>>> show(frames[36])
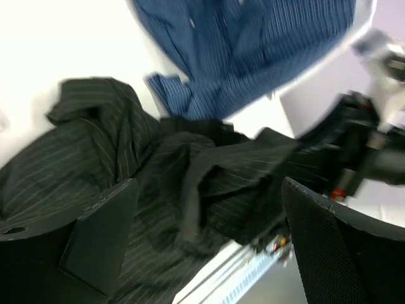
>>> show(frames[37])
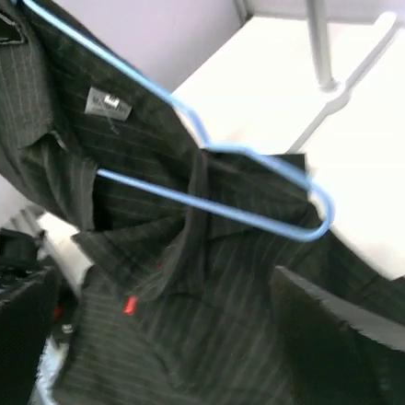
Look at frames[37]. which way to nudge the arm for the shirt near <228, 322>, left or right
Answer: Right, judging by the image.
